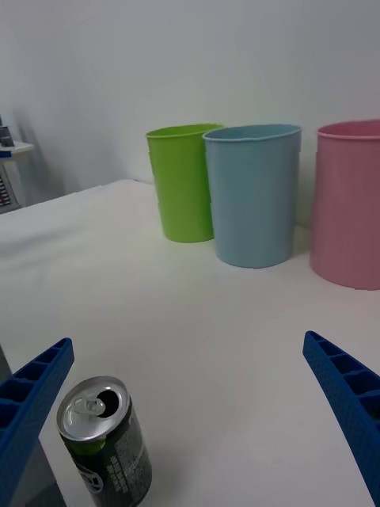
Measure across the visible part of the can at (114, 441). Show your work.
Physical size ≈ 5.1 cm
Edge pixels: (70, 455), (141, 433)
Size in the image = sqrt((141 - 70)^2 + (455 - 433)^2) = 74 px
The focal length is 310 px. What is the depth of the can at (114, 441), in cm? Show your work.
Distance from the camera = focal length * physical size / size in the image = 310 * 5.1 / 74 = 21.4 cm
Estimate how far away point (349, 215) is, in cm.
43.0
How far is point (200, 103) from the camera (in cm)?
78.7
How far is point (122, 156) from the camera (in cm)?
120.4
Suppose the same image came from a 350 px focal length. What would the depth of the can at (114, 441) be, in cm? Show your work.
Distance from the camera = focal length * physical size / size in the image = 350 * 5.1 / 74 = 24.1 cm
